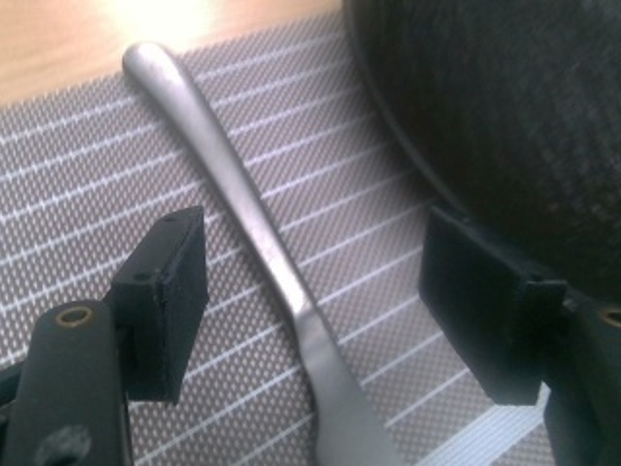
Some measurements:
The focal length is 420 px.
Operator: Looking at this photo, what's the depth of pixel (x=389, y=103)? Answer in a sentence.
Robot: Pixel (x=389, y=103) is at a depth of 0.129 m.
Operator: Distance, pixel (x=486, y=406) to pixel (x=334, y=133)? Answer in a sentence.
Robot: The distance of pixel (x=486, y=406) from pixel (x=334, y=133) is about 0.099 m.
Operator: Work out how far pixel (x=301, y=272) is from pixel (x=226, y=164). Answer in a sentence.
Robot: The estimated distance from pixel (x=226, y=164) to pixel (x=301, y=272) is 0.042 m.
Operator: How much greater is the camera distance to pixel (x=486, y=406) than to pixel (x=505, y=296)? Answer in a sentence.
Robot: The difference in camera distance, pixel (x=486, y=406) minus pixel (x=505, y=296), is 0.051 m.
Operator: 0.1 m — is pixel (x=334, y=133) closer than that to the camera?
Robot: no
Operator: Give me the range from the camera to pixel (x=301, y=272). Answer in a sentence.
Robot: The z-distance from the camera to pixel (x=301, y=272) is 0.129 m.
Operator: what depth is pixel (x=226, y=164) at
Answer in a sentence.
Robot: Pixel (x=226, y=164) appears at a camera distance of 0.133 m.
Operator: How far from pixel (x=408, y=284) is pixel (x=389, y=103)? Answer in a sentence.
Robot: The direct distance between pixel (x=389, y=103) and pixel (x=408, y=284) works out to 0.056 m.
